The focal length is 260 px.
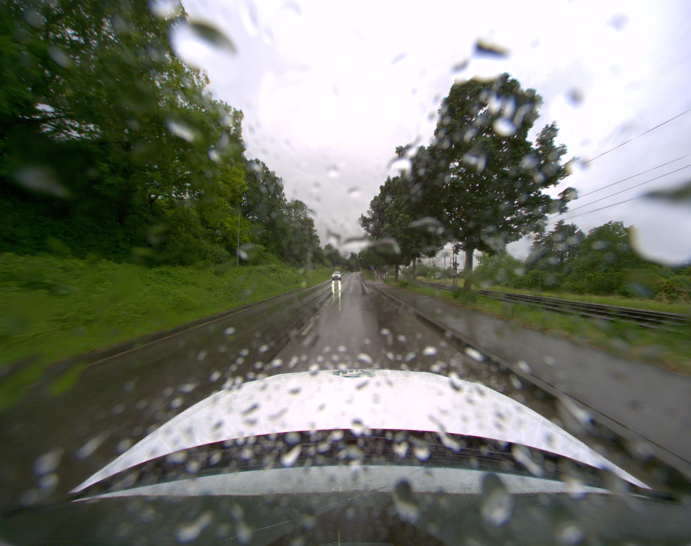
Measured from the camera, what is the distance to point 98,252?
12.9m

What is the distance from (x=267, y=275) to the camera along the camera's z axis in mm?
22194

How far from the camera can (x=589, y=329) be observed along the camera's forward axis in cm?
553

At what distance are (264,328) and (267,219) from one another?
102ft

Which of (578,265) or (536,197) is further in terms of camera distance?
(578,265)

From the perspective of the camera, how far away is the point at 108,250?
13.3 meters

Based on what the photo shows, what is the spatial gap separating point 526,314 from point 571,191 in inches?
233

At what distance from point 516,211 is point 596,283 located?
103 feet

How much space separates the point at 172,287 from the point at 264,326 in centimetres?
574

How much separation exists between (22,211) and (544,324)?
18699mm

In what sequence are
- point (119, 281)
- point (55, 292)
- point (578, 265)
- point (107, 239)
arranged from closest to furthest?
point (55, 292) → point (119, 281) → point (107, 239) → point (578, 265)

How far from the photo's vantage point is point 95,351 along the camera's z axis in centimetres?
491

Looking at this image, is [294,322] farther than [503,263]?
No

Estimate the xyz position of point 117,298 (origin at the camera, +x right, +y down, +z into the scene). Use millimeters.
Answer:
(-6810, 790, 7549)

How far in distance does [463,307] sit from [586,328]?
13.5 feet

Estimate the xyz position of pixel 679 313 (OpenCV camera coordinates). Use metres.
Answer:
(16.03, 2.00, 12.59)

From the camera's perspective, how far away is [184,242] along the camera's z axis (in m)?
19.7

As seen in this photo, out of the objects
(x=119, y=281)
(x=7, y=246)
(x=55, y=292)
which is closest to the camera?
(x=55, y=292)

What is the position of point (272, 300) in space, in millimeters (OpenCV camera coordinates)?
(-4529, 1678, 15123)

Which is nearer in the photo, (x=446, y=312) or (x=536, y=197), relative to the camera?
(x=446, y=312)

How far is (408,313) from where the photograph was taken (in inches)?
380

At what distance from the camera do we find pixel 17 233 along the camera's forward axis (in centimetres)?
967

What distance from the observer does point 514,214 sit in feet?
33.2
